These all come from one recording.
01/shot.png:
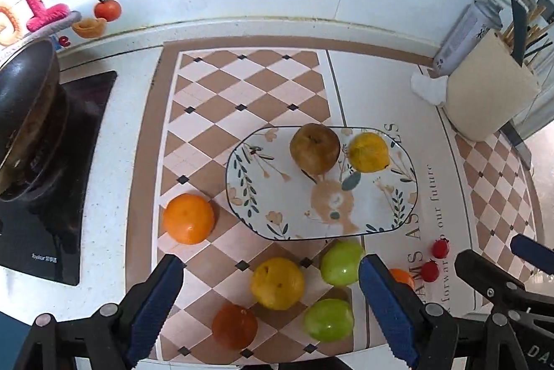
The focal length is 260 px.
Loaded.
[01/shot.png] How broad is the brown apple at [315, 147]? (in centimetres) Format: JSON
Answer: {"result_cm": 6.4}
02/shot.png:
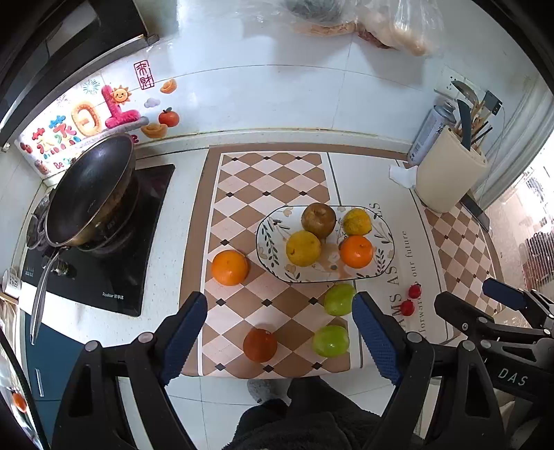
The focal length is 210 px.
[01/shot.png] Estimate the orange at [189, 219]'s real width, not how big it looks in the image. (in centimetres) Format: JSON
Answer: {"result_cm": 6.4}
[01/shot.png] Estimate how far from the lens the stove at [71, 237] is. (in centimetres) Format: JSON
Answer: {"result_cm": 31.0}
